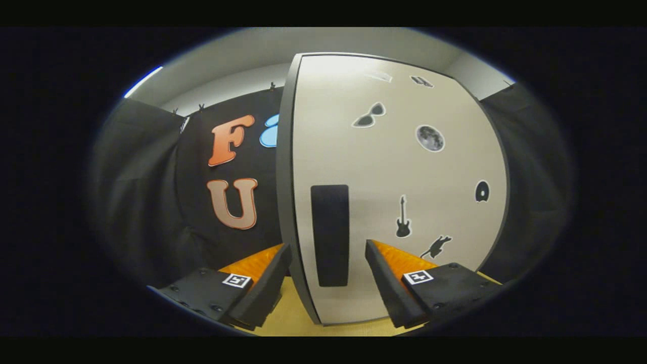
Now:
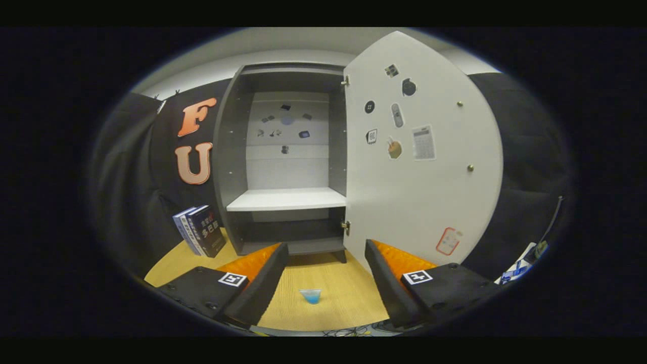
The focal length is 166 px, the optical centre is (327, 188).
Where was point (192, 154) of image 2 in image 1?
[230, 192]
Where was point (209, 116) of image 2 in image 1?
[246, 140]
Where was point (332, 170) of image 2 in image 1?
hidden
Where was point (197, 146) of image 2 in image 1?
[235, 182]
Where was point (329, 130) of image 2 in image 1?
hidden
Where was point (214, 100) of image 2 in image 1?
[251, 118]
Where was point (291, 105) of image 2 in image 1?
hidden
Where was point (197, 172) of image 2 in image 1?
[239, 215]
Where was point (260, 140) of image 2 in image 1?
hidden
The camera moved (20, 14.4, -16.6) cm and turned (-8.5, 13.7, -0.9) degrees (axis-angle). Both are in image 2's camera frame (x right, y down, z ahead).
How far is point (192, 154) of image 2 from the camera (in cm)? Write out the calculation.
In image 1: (230, 192)
Lens distortion: too large to triangulate
Depth by eye ≈ 72.1 cm
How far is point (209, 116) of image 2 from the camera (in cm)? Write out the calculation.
In image 1: (246, 140)
Lens distortion: too large to triangulate
Depth by eye ≈ 70.8 cm
